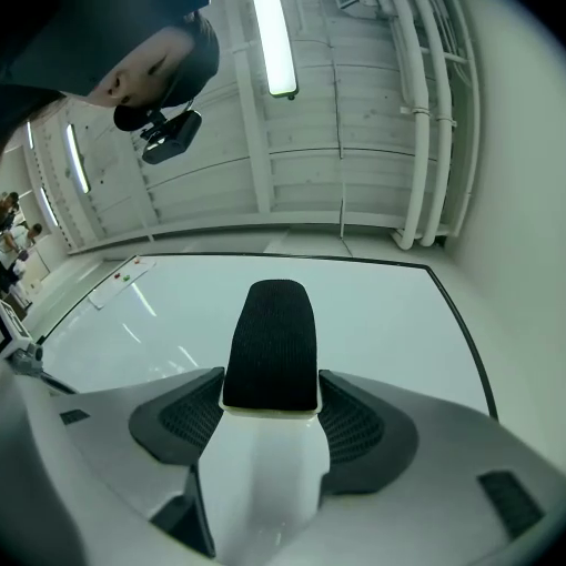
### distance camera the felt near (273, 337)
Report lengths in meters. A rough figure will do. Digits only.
0.11

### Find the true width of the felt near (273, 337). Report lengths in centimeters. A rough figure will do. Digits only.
5

